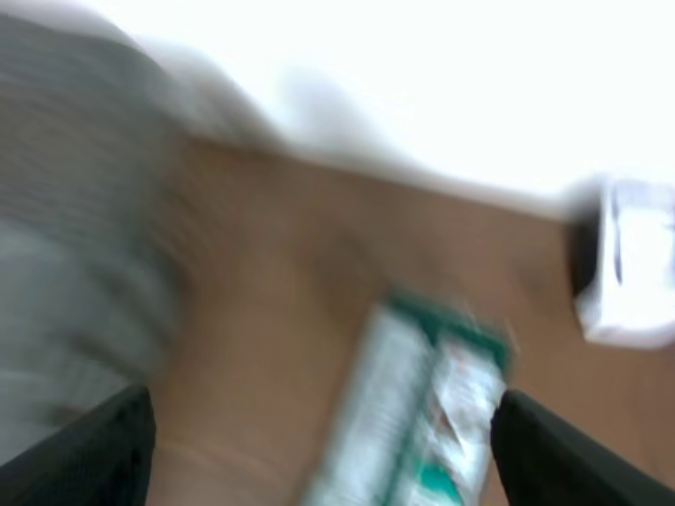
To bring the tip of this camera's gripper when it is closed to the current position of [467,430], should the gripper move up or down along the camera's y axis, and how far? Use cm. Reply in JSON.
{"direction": "down", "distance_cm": 13.2}

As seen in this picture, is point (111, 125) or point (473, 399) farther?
point (111, 125)

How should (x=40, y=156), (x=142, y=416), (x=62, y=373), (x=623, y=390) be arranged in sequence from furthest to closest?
(x=623, y=390), (x=40, y=156), (x=62, y=373), (x=142, y=416)

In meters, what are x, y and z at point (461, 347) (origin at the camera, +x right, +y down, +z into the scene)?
(0.127, 0.097, 0.471)

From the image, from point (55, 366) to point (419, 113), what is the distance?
1.366 ft

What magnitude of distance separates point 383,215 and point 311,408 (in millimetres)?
233

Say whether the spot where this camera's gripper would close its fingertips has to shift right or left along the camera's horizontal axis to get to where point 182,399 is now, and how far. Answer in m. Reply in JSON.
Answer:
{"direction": "left", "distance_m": 0.145}

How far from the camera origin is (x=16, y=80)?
0.459 metres

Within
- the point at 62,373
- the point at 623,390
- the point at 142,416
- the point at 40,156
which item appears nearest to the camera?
the point at 142,416

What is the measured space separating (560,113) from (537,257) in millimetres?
181

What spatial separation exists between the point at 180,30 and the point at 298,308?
0.295m

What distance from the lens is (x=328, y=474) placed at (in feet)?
1.291

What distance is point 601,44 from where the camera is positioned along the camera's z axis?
1.157ft

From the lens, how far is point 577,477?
0.216ft

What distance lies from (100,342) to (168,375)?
0.230 ft

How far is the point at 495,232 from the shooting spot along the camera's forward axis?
1.784 feet

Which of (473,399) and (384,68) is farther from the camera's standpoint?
(473,399)

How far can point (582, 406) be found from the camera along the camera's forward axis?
460 mm

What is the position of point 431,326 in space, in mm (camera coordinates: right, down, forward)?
(97, 77, 480)

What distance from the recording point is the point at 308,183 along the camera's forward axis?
55.2 centimetres

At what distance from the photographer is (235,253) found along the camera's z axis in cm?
50.3

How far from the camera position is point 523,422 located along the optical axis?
83 mm

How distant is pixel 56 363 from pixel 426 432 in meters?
0.345

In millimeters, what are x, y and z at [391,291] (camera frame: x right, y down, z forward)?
(58, 42, 499)

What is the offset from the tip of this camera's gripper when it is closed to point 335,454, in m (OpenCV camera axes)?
(0.001, 0.145, 0.308)

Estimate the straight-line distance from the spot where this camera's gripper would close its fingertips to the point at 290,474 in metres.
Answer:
0.358

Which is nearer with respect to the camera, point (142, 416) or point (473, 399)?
point (142, 416)
